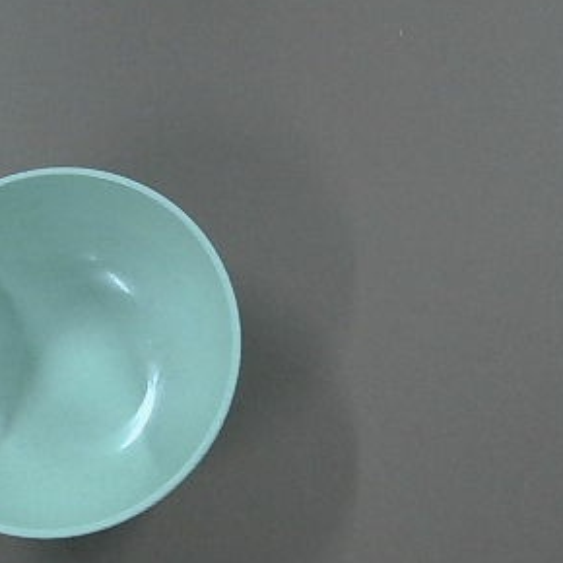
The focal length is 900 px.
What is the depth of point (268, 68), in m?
0.390
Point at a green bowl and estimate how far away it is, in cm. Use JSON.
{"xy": [59, 336], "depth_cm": 37.0}
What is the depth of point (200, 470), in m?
0.360
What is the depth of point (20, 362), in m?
0.369
